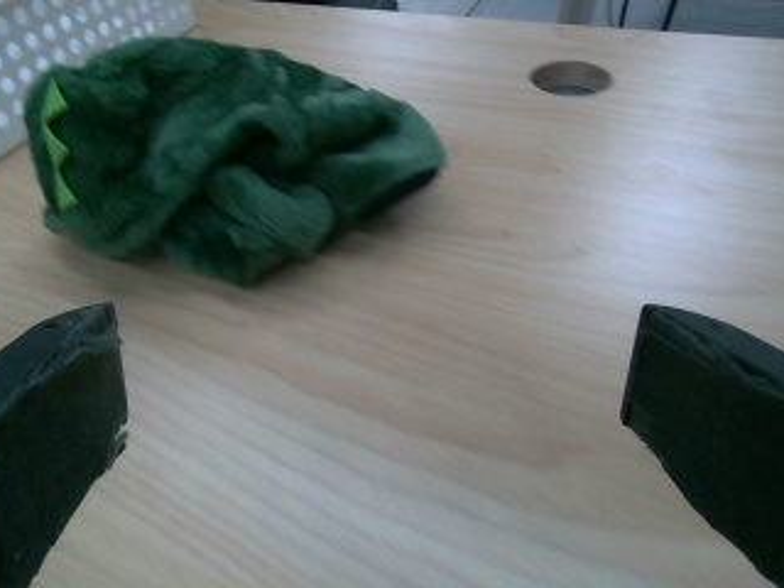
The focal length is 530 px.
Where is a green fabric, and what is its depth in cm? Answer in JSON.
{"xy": [216, 155], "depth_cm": 21.9}
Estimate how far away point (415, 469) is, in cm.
17.6
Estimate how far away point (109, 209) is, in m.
0.23
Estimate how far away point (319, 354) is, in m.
0.21
